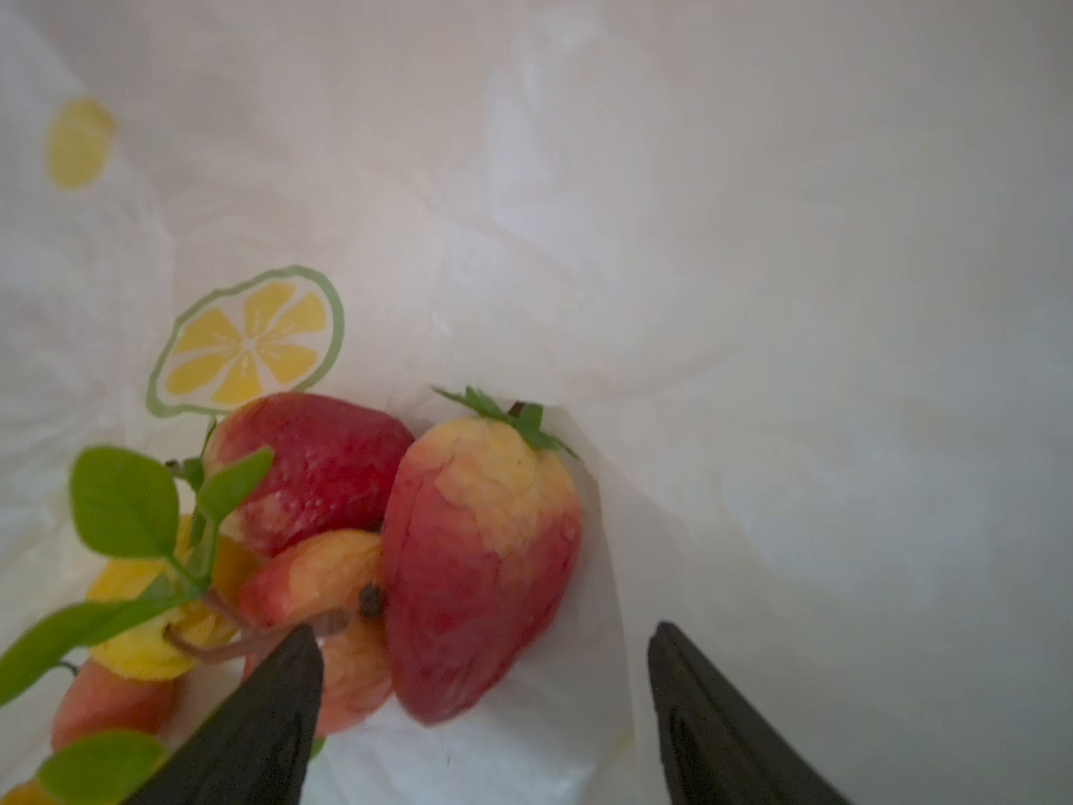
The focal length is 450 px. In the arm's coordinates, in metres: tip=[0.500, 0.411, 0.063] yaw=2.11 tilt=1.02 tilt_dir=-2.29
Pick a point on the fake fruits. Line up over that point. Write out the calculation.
Fake fruits: at (327, 480)
Going straight down, the gripper lands at: (510, 648)
Gap right in the image ≈ -0.055 m
Gap up in the image ≈ 0.043 m
Image right, in the arm's axes = (cos(yaw), sin(yaw)) = (cos(2.11), sin(2.11)) = (-0.513, 0.858)
Image up, in the arm's axes = (-sin(yaw), cos(yaw)) = (-0.858, -0.513)
Move = gap right × image right + gap up × image up = -0.055 × (-0.513, 0.858) + 0.043 × (-0.858, -0.513) = (-0.009, -0.069) m
Goal = tip + move = (0.500, 0.411) + (-0.009, -0.069) = (0.491, 0.342) m
Length of the move = √((-0.009)² + (-0.069)²) = 0.070 m
Lined up to begin with (within 0.02 m)? 0.070 ≥ 0.02, so no
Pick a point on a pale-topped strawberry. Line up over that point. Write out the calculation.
Pale-topped strawberry: at (480, 557)
Going straight down, the gripper lands at: (510, 648)
Gap right in the image ≈ 0.000 m
Gap up in the image ≈ 0.017 m
Image right, in the arm's axes = (cos(yaw), sin(yaw)) = (cos(2.11), sin(2.11)) = (-0.513, 0.858)
Image up, in the arm's axes = (-sin(yaw), cos(yaw)) = (-0.858, -0.513)
Move = gap right × image right + gap up × image up = 0.000 × (-0.513, 0.858) + 0.017 × (-0.858, -0.513) = (-0.015, -0.009) m
Goal = tip + move = (0.500, 0.411) + (-0.015, -0.009) = (0.485, 0.402) m
Length of the move = √((-0.015)² + (-0.009)²) = 0.017 m
Lined up to begin with (within 0.02 m)? 0.017 < 0.02, so yes
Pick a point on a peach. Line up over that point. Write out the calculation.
Peach: at (314, 579)
Going straight down, the gripper lands at: (510, 648)
Gap right in the image ≈ -0.052 m
Gap up in the image ≈ 0.016 m
Image right, in the arm's axes = (cos(yaw), sin(yaw)) = (cos(2.11), sin(2.11)) = (-0.513, 0.858)
Image up, in the arm's axes = (-sin(yaw), cos(yaw)) = (-0.858, -0.513)
Move = gap right × image right + gap up × image up = -0.052 × (-0.513, 0.858) + 0.016 × (-0.858, -0.513) = (0.013, -0.053) m
Goal = tip + move = (0.500, 0.411) + (0.013, -0.053) = (0.513, 0.358) m
Length of the move = √(0.013² + (-0.053)²) = 0.055 m
Lined up to begin with (within 0.02 m)? 0.055 ≥ 0.02, so no
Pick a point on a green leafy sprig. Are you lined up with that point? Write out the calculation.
Green leafy sprig: at (125, 502)
Going straight down, the gripper lands at: (510, 648)
Gap right in the image ≈ -0.078 m
Gap up in the image ≈ 0.030 m
Image right, in the arm's axes = (cos(yaw), sin(yaw)) = (cos(2.11), sin(2.11)) = (-0.513, 0.858)
Image up, in the arm's axes = (-sin(yaw), cos(yaw)) = (-0.858, -0.513)
Move = gap right × image right + gap up × image up = -0.078 × (-0.513, 0.858) + 0.030 × (-0.858, -0.513) = (0.014, -0.082) m
Goal = tip + move = (0.500, 0.411) + (0.014, -0.082) = (0.514, 0.329) m
Length of the move = √(0.014² + (-0.082)²) = 0.083 m
Lined up (within 0.02 m)? 0.083 ≥ 0.02, so no
